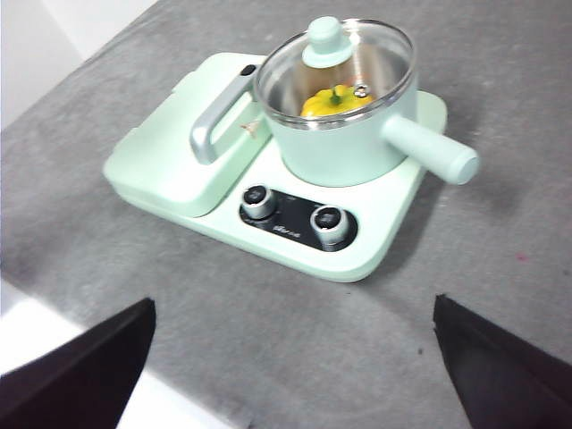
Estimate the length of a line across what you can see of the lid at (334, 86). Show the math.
Physical size ≈ 9.6 cm
Endpoints: (334, 18), (334, 127)
Size in pixels = 127 - 18 = 109 px
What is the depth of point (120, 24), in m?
1.212
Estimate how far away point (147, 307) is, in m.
0.119
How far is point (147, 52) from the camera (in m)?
0.845
